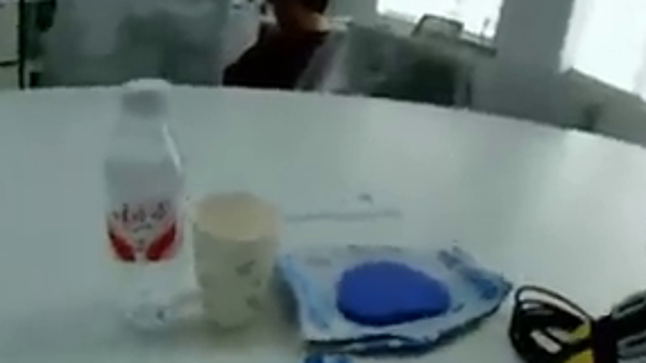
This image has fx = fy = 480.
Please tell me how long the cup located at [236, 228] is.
Looks like 10.3 centimetres.

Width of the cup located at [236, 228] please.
That'd be about 5.6 centimetres.

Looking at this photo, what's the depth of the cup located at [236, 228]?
It's 34.3 centimetres away.

